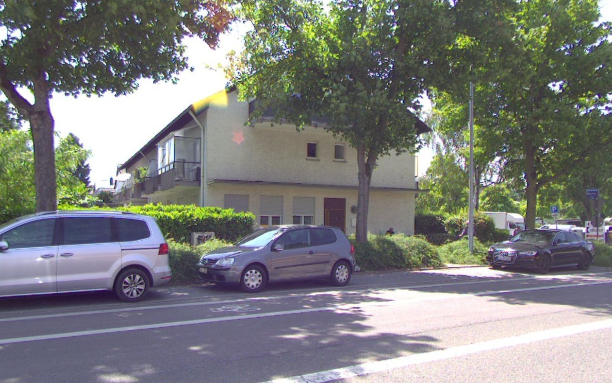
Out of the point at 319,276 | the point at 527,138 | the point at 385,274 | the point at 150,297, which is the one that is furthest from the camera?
the point at 527,138

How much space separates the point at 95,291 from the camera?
957cm

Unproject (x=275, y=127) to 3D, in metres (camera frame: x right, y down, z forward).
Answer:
(-1.53, -3.05, 23.76)

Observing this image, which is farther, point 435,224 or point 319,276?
point 435,224

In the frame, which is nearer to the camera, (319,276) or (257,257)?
(257,257)

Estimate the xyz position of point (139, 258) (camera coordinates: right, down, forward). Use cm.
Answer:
(-324, 124, 897)

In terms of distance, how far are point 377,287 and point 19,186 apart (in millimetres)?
11529

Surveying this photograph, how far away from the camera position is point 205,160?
21904 mm

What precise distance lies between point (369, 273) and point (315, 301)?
18.0ft

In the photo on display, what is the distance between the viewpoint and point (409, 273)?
14.6 meters

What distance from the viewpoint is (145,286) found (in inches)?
359

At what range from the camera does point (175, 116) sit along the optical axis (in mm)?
24269

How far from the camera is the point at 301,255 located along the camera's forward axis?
11.3 metres

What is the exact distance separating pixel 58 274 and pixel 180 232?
8257 mm

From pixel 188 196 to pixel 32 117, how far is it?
13838mm

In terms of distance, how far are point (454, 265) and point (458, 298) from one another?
8.05 m

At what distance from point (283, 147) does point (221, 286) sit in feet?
45.5

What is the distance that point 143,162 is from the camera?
1465 inches

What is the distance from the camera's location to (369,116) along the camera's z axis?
15730 mm

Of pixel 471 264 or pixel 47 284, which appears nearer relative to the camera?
pixel 47 284

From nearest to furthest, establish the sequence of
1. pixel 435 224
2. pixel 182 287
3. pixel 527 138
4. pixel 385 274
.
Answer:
pixel 182 287, pixel 385 274, pixel 527 138, pixel 435 224

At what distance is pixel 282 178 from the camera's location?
23786 millimetres

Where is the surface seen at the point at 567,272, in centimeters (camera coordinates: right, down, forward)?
(810, 248, 1592)
